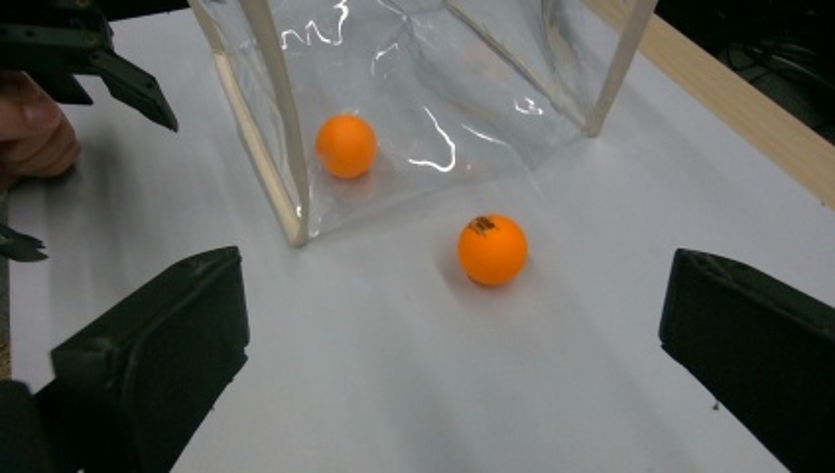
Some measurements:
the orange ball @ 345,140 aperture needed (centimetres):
3.7
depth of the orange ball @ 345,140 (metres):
0.263
